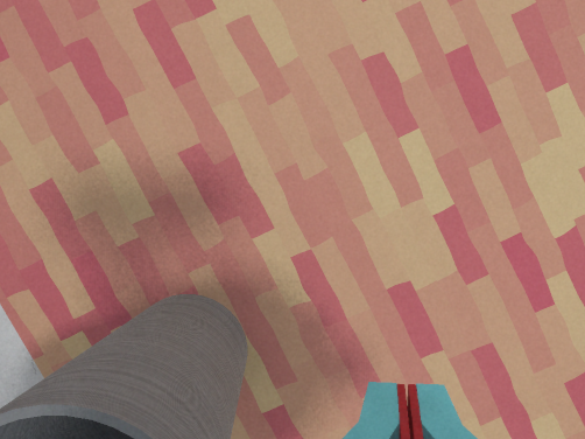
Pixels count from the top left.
The forward offset of the point at (x=519, y=55) from the gripper's fingertips along the approach axis is 103 millimetres.
The cup at (x=142, y=381) lies roughly 79 millimetres from the fingertips.
I need to move sideways to line up with the point at (x=408, y=153), and the move is 6 millimetres to the right.
The point at (x=408, y=153) lies ahead of the gripper tips, along the gripper axis, by 103 millimetres.
To point right at the point at (x=519, y=55), I need to shift 54 millimetres to the right and 98 millimetres up.
To face the point at (x=408, y=153) head-on, the arm should shift in its camera frame up.
